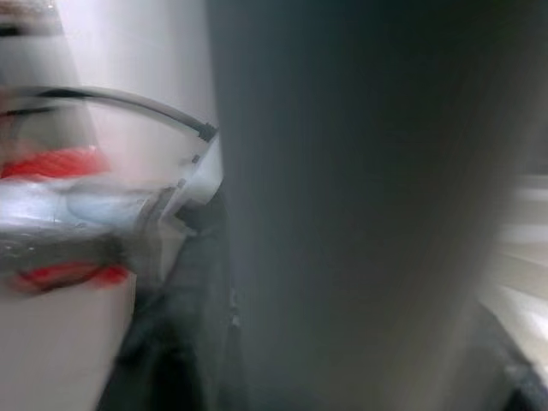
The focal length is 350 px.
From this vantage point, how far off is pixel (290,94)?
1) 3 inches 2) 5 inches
1) 3 inches
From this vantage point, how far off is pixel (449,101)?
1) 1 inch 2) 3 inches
2) 3 inches
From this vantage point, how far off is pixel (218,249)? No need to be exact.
3 inches
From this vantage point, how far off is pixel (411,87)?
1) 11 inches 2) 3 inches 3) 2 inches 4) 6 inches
2) 3 inches
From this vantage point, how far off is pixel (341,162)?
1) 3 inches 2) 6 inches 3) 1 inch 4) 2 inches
1) 3 inches
